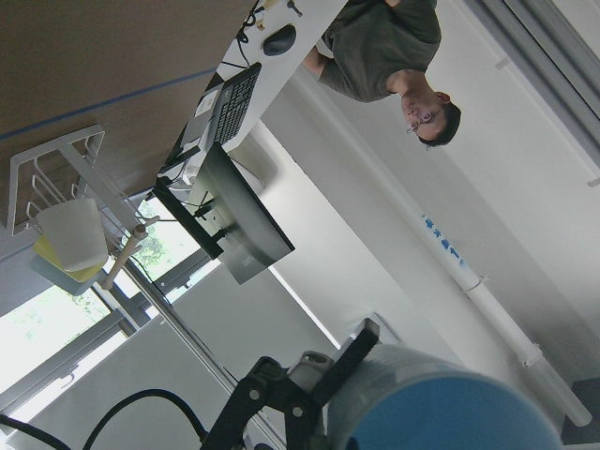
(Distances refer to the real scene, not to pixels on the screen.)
How far is the point at (96,231) to the point at (359,309)? A rough figure will do.

2.3 meters

How far is the point at (461,269) located from the point at (262,96)? A rough figure will do.

1.7 meters

The point at (203,140) or the point at (461,269): which one is farther away from the camera?

The point at (461,269)

I want to know how far the point at (262,96) is from the camera. A rough figure will do.

1.5 meters

